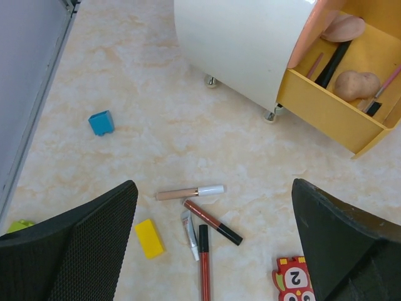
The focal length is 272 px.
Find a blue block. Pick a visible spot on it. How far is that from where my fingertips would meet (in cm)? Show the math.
Where the fingertips would meet: pixel (214, 185), depth ≈ 14.9 cm
Blue block: pixel (101, 122), depth ≈ 45.0 cm
Forward = object depth - fingertip depth = 45.0 - 14.9 = 30.1 cm
Right of the fingertips ≈ -18.8 cm
Down from the fingertips ≈ -6.6 cm
Distance = √(forward² + right² + down²) = √(30.1² + (-18.8)² + (-6.6)²) = 36.1 cm
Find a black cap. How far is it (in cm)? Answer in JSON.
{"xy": [230, 234], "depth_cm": 38.5}
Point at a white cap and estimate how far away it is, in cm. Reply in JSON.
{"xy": [211, 190], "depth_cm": 41.3}
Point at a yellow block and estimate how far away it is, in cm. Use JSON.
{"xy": [150, 237], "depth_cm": 37.5}
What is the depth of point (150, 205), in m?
0.42
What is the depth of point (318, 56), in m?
0.39
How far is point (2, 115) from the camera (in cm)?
47.9
